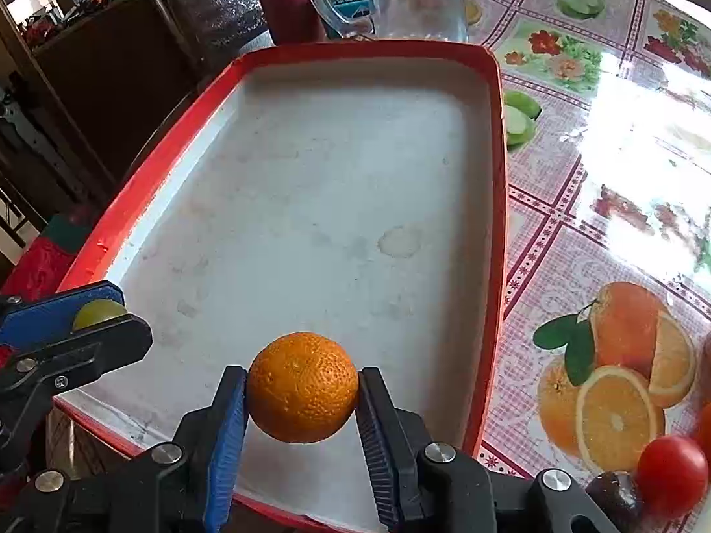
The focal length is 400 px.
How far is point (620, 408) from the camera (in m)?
0.11
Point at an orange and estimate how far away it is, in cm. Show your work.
Pixel: (301, 385)
Edge pixels: (247, 387), (357, 387)
Apparent span = 357 − 247 = 110 px
Actual span ≈ 3.2 cm
Depth = focal length × actual span ÷ apparent span = 400 × 3.2 ÷ 110 = 11.6 cm
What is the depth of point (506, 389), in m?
0.14
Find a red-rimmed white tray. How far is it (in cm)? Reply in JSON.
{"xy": [330, 189], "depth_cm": 21.9}
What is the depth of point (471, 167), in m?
0.20
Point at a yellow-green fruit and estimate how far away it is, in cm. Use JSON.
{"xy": [92, 313], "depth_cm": 14.1}
